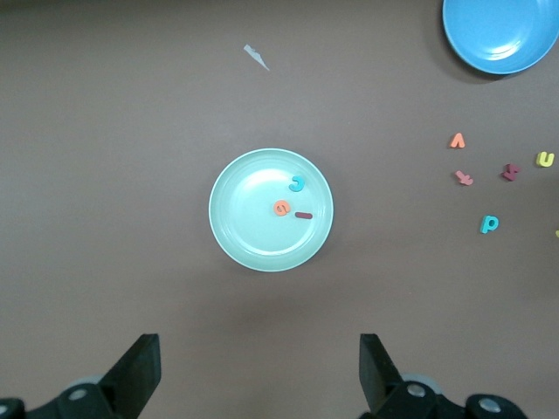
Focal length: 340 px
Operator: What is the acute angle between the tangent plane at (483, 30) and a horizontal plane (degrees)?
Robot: 1 deg.
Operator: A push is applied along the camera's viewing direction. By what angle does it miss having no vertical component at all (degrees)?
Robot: 85 deg.
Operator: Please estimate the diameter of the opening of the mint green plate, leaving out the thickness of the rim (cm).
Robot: 18.5 centimeters.
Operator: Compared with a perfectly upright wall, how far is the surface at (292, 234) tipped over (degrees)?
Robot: 88 deg.
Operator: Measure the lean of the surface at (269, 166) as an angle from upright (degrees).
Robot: 71 deg.
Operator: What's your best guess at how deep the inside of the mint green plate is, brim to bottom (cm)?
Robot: 1.8 centimeters.
